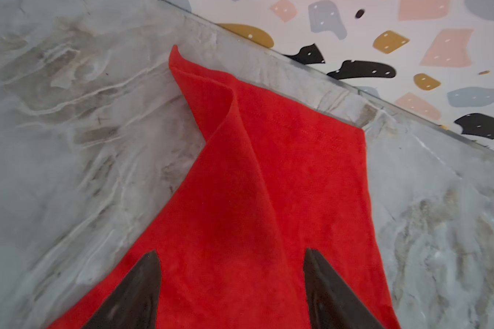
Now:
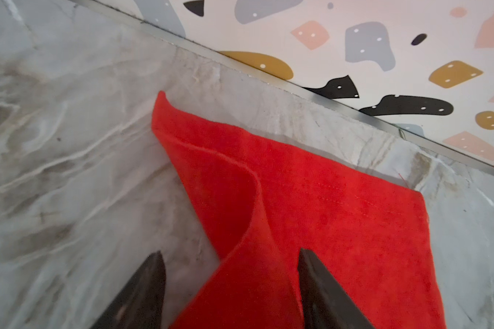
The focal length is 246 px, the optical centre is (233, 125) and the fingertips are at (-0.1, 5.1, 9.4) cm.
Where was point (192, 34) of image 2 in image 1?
[197, 9]
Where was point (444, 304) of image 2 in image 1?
[372, 204]
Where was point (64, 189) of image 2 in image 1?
[111, 105]
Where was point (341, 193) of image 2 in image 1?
[301, 124]
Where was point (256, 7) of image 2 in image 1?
out of view
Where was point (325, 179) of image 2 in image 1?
[290, 114]
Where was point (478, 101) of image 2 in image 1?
[412, 65]
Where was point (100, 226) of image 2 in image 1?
[135, 129]
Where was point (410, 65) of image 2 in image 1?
[357, 34]
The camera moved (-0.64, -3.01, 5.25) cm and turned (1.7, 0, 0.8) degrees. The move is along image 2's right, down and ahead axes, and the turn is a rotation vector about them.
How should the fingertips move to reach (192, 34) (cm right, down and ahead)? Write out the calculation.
Match in image 1: (197, 9)
Lens distortion: small, but non-square pixels can throw off triangulation
Estimated depth ≈ 16.1 cm
Right of the camera ≈ -2.7 cm
Down from the camera ≈ -5.6 cm
Offset = (right, down, depth) − fingertips = (-2.7, -5.6, 16.1) − (-0.1, 5.1, 9.4) = (-2.6, -10.7, 6.7) cm
Would the fingertips close on that exact spot? no
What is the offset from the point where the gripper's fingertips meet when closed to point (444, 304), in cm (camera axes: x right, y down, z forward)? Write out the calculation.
Match in image 1: (372, 204)
Lens distortion: small
With the camera's turn undone = (372, 204) rotated by (-1.7, 0, -0.8) degrees = (375, 210)
Shift in y = 210 − 304 = -94 px
Pixels from centre = 210 − 125 = 85 px
Depth = (focal length × move down − pixels from centre × move ahead) / shift = (246 × (-3.01) − 85 × 5.25) / (-94) = (-740.46 − 446.25) / (-94) = -1186.71 / (-94) = 12.6 cm
Right of the camera ≈ 10.8 cm
Down from the camera ≈ 8.5 cm
Offset = (right, down, depth) − fingertips = (10.8, 8.5, 12.6) − (-0.1, 5.1, 9.4) = (10.9, 3.4, 3.2) cm
Would the fingertips close on that exact spot? no
